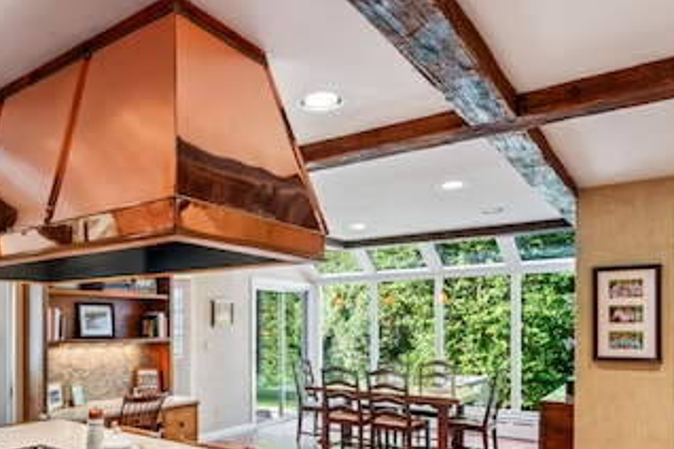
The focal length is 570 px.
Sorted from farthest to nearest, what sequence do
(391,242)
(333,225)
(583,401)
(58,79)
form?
(391,242)
(333,225)
(583,401)
(58,79)

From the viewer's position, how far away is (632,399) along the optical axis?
3.93 m

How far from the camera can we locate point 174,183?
1.47 m

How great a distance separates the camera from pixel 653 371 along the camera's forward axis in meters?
3.90

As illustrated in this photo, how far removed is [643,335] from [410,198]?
1.87m

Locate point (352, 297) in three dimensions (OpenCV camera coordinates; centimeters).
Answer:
(20, 113, 873)

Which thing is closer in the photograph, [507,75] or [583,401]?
[507,75]

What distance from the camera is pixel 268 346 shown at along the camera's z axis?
25.9 feet

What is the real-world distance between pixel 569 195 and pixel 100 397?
404 cm

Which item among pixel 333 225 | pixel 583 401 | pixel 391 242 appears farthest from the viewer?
pixel 391 242

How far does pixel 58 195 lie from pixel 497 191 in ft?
12.2

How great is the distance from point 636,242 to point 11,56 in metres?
3.73

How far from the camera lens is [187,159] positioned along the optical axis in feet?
5.05

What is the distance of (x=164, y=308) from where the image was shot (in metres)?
5.50

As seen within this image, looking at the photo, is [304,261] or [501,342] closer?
[304,261]

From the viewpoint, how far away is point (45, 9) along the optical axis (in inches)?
67.6

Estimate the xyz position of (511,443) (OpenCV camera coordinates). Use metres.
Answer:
(2.11, 2.74, 7.27)

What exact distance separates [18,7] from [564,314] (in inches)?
283

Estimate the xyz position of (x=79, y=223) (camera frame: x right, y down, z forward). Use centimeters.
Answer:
(-73, -1, 155)

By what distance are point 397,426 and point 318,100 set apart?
161 inches

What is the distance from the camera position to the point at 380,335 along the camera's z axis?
27.7 feet

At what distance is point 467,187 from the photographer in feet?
15.1
